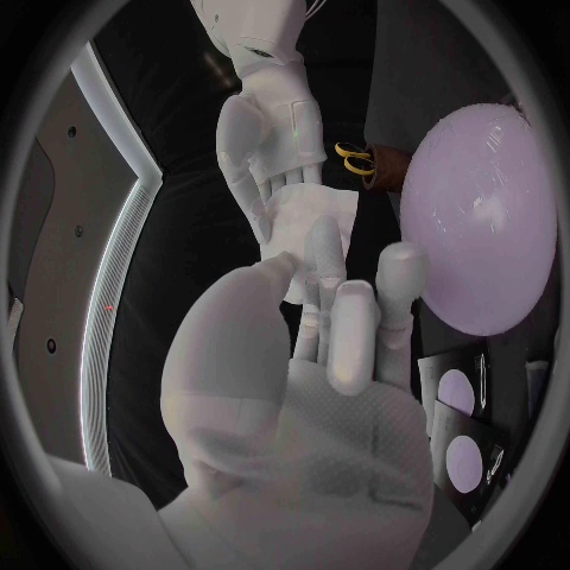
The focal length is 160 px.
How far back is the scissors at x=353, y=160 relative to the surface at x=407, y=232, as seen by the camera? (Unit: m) 0.144 m
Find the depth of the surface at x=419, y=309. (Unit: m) 0.266 m
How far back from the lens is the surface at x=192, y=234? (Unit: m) 0.792 m
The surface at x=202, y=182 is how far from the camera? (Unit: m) 0.901 m
